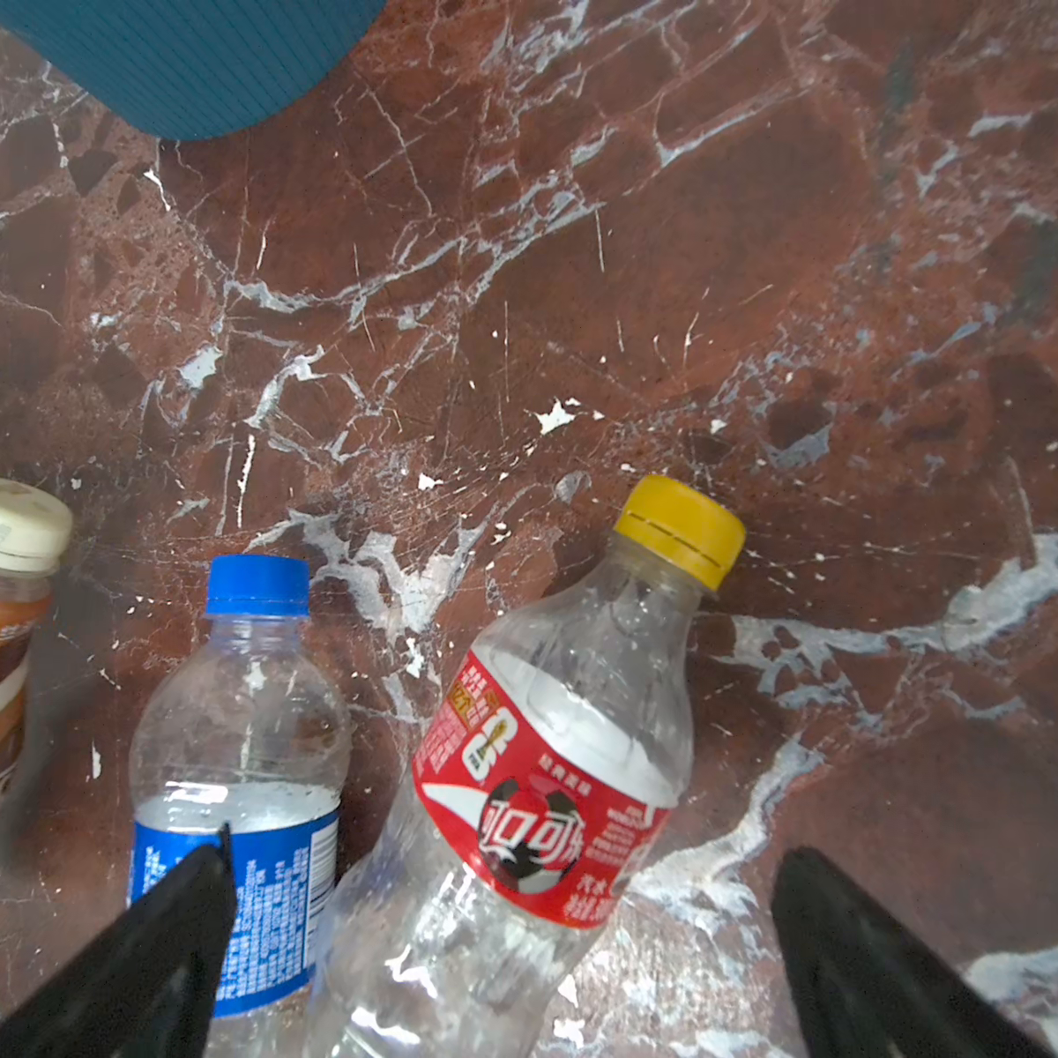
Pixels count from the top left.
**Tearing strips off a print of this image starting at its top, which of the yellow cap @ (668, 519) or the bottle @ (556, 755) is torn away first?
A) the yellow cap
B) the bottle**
A)

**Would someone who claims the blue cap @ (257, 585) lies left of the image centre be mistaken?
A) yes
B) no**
B)

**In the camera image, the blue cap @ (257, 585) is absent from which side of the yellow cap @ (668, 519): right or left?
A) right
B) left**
A)

